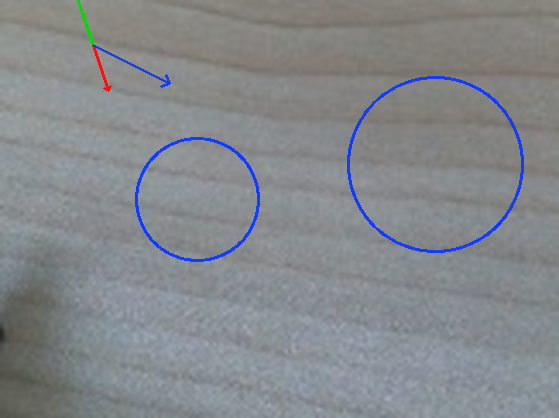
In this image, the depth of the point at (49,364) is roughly 9.7 cm.
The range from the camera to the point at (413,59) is 11.2 cm.
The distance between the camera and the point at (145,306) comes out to 9.9 cm.
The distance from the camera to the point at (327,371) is 9.6 cm.
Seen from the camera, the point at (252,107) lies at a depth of 11.0 cm.
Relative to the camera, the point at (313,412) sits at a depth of 9.4 cm.
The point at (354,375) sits 9.6 cm from the camera.
